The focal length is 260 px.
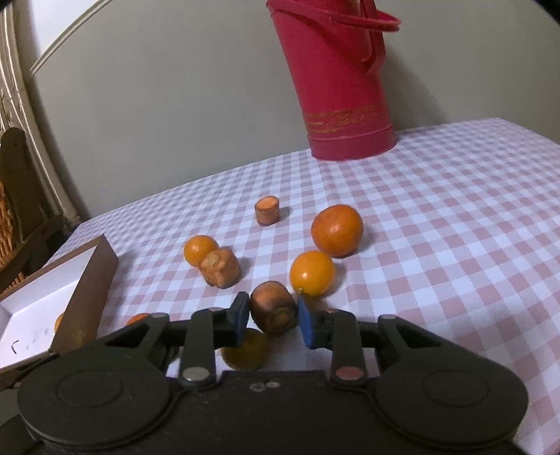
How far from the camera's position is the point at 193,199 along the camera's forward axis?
0.437 meters

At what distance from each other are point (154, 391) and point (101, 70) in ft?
2.306

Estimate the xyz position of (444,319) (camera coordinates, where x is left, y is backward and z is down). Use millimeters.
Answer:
(-101, -125, 49)

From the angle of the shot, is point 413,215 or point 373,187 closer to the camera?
point 413,215

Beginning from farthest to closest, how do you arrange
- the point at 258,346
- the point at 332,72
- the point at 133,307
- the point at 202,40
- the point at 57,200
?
the point at 57,200 → the point at 202,40 → the point at 332,72 → the point at 133,307 → the point at 258,346

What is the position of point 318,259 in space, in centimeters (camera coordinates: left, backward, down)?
(-2.9, -16.9, 1.4)

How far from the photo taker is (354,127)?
0.348 metres

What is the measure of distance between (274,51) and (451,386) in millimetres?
540

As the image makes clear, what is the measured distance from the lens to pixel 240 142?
522 millimetres

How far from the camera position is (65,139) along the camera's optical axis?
1.747 feet

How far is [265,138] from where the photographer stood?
0.513 m

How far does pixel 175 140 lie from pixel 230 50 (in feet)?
0.762

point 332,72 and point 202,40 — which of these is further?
point 202,40

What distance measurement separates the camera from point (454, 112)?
42.1 cm

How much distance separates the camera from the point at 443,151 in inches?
12.46

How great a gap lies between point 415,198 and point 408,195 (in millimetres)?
11

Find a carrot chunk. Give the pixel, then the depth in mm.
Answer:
(272, 312), 130 mm

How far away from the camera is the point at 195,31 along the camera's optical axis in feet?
1.283
